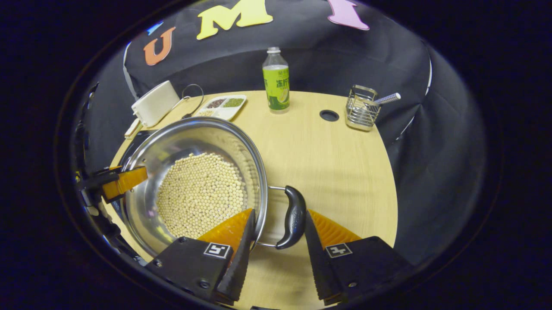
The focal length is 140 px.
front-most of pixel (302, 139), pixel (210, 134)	Pixel (210, 134)
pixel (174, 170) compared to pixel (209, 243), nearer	Pixel (209, 243)
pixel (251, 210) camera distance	13 cm
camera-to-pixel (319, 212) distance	21 cm
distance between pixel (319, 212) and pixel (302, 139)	18 cm
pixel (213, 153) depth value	23 cm
